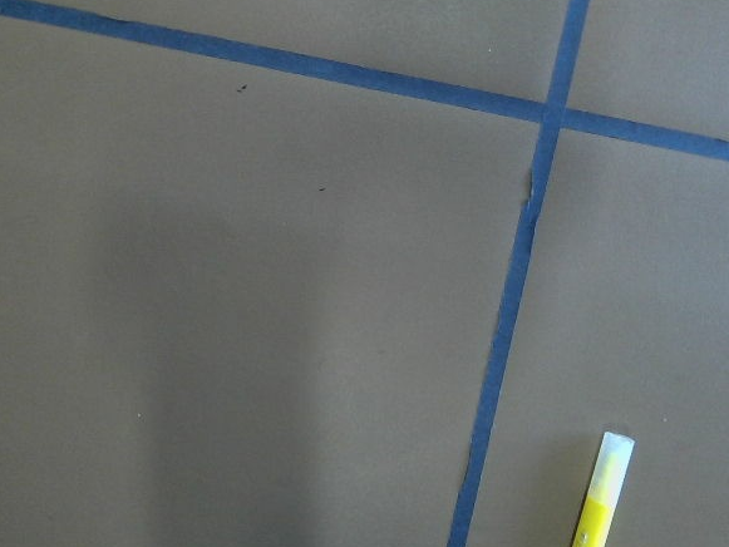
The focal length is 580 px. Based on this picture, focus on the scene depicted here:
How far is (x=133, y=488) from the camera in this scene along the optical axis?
321 mm

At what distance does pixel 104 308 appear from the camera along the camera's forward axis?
0.313 m

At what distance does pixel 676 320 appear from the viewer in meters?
0.306

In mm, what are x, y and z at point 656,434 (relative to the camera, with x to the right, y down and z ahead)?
(160, 88, 312)

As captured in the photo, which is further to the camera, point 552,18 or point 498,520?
point 498,520

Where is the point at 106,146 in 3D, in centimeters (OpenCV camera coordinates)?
(-13.4, -6.6, 30.5)

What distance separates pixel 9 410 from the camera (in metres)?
0.319

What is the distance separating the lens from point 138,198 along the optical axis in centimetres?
30.7

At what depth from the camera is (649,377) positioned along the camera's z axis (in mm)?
309

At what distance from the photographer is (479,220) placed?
304 millimetres

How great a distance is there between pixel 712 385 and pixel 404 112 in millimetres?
221

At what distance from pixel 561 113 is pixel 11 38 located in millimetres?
284

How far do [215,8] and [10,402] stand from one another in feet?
0.775

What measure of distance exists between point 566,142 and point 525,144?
0.070ft

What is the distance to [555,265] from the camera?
0.305m

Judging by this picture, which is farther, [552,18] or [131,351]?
[131,351]

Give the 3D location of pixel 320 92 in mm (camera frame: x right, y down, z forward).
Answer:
(-22, -93, 300)

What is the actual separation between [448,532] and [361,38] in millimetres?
269

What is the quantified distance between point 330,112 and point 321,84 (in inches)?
0.57

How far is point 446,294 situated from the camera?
30.8 cm
